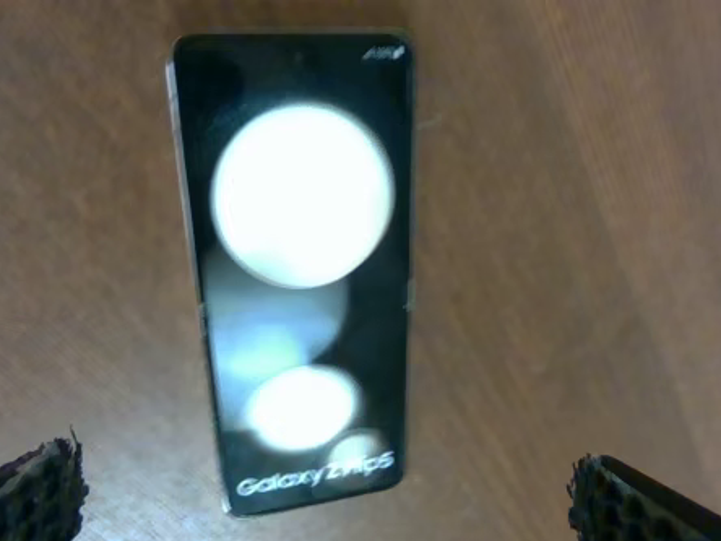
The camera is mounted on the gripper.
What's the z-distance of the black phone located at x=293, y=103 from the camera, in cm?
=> 15.4 centimetres
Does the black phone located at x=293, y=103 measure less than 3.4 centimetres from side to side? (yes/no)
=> No
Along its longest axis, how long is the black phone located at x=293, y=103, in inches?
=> 6.4 inches
